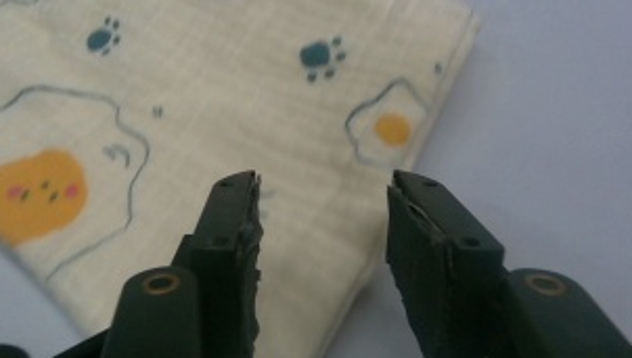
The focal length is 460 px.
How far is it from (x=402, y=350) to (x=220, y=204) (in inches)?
2.63

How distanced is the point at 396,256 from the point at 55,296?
103 mm

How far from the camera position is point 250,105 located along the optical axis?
0.157m

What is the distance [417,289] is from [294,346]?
5.1cm

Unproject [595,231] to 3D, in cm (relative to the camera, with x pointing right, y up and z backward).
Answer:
(7.6, -1.4, -12.9)

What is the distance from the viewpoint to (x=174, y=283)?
6.7 centimetres

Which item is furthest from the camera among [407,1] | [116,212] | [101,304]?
[407,1]

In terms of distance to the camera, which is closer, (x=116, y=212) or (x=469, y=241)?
(x=469, y=241)

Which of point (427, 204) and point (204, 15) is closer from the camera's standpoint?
point (427, 204)

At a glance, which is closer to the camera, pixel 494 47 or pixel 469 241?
pixel 469 241

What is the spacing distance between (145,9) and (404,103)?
0.114 m

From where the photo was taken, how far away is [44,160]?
0.154 m

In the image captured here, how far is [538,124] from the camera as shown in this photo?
147 mm

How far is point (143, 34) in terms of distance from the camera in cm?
17.7

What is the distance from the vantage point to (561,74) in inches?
6.11

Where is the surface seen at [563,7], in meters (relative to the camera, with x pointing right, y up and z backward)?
(0.089, 0.062, -0.170)

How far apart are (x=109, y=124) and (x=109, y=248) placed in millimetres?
53

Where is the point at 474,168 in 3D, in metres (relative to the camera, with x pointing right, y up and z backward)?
(0.047, 0.003, -0.141)

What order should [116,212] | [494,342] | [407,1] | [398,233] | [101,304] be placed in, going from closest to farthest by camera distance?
1. [494,342]
2. [398,233]
3. [101,304]
4. [116,212]
5. [407,1]

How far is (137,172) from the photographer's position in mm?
146

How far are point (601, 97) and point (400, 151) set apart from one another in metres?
0.071

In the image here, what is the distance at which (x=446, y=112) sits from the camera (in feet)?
0.495

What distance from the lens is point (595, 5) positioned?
6.66 inches
